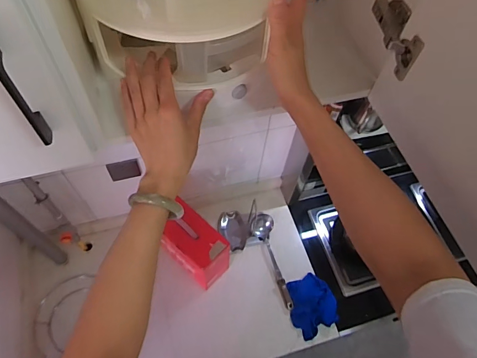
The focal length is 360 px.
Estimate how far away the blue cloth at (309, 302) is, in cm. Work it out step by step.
Edge pixels: (288, 282), (315, 337)
True size ≈ 20.7 cm
Size in the image = √((315 − 288)² + (337 − 282)²) = 61 px
Distance from the camera = focal length × true size ÷ size in the image = 360 × 20.7 ÷ 61 = 122.2 cm
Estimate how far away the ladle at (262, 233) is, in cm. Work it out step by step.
Edge pixels: (265, 213), (287, 309)
True size ≈ 34.8 cm
Size in the image = √((287 − 265)² + (309 − 213)²) = 98 px
Distance from the camera = focal length × true size ÷ size in the image = 360 × 34.8 ÷ 98 = 127.8 cm
